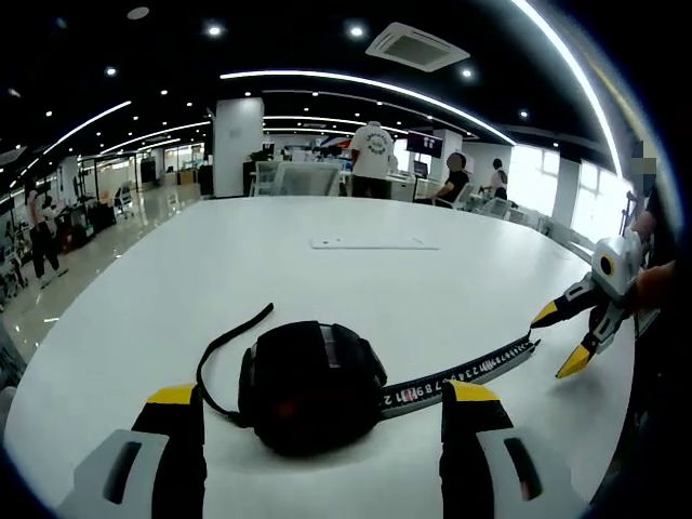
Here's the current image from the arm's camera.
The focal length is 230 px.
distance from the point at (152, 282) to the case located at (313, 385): 33 cm
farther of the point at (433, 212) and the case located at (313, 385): the point at (433, 212)
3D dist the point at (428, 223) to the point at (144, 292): 77 cm
